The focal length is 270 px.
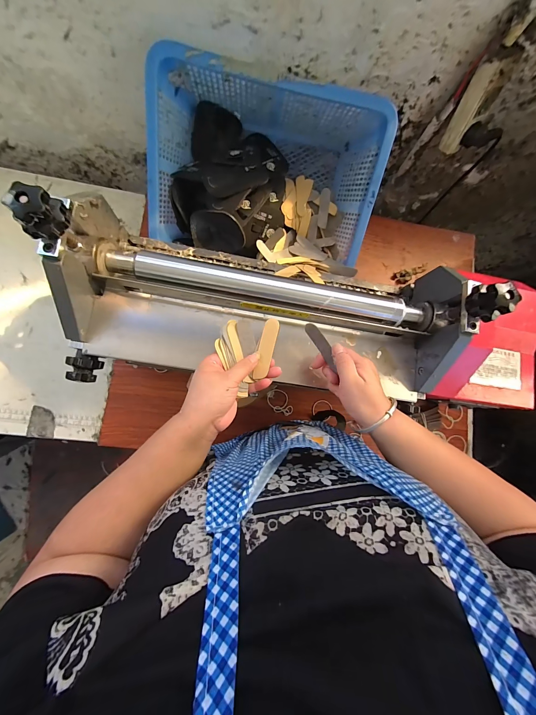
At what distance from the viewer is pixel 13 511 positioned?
50.59 inches

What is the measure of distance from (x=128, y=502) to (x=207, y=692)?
196 mm

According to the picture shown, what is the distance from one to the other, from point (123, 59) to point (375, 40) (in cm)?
40.2

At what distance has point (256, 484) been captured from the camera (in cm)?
24.0

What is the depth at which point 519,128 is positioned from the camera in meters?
0.550

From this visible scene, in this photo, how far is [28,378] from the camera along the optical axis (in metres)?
0.554

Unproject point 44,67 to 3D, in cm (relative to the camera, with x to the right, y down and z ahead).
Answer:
(-37.3, -48.5, 45.2)

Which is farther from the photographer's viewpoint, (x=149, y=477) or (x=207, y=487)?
(x=149, y=477)

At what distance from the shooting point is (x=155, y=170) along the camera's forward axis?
1.522 ft

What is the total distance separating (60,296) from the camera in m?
0.329

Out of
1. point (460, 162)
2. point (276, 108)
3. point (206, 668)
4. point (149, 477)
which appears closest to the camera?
point (206, 668)

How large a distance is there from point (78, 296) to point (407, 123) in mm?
685

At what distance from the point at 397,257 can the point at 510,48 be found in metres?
0.348

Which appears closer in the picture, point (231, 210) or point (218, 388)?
point (218, 388)

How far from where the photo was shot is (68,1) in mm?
374

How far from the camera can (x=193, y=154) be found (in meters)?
0.551

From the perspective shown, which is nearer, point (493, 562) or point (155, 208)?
point (493, 562)

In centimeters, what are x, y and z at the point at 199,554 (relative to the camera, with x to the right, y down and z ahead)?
(-4.8, 13.8, 18.9)

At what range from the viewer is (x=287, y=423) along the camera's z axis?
1.426ft

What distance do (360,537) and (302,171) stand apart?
656 millimetres

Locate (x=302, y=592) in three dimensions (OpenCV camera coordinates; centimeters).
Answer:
(2.0, 14.0, 16.2)

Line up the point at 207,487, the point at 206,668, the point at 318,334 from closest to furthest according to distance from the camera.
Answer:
the point at 206,668 < the point at 207,487 < the point at 318,334

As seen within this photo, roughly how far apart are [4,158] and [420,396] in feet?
3.381
